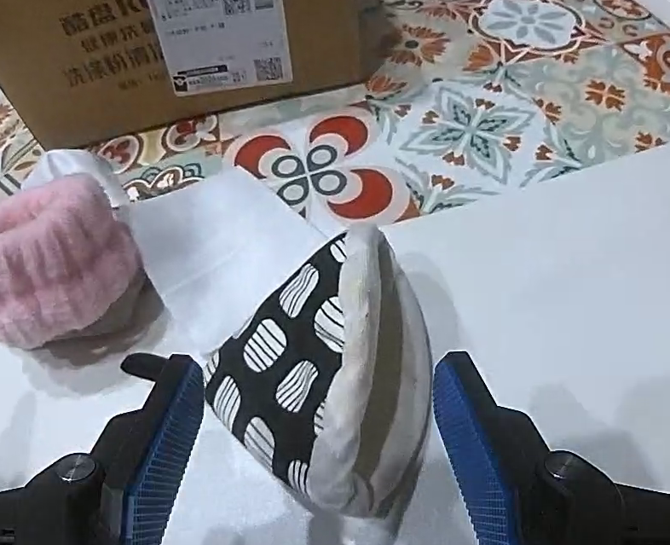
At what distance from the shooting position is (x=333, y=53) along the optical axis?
28.5 cm

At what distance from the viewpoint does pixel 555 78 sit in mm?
283

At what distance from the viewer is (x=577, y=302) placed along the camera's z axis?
20.1 cm

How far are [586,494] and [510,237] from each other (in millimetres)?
166

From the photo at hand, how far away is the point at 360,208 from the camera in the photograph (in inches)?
9.81

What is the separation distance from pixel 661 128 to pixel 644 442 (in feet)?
0.583

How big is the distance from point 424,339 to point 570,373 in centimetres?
6.1

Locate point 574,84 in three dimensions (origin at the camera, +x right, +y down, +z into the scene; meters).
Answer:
(0.145, -0.109, 0.276)

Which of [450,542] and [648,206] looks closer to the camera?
[450,542]

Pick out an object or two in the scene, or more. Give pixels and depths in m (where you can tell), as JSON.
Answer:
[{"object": "patterned pouch", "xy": [318, 364], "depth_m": 0.158}, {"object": "white cloth", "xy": [216, 253], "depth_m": 0.241}, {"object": "pink band", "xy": [45, 270]}, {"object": "tiled runner", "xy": [480, 100], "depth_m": 0.281}]

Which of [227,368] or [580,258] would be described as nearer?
[227,368]

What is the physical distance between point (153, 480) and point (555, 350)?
159 mm

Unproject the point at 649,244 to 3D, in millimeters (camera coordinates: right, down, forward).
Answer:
(143, -10, 208)

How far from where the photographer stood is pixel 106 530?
0.225ft

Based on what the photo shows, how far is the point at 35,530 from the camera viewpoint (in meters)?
0.062

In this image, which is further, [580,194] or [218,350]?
[580,194]

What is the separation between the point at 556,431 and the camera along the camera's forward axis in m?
0.174

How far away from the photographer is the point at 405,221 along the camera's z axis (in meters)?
0.240
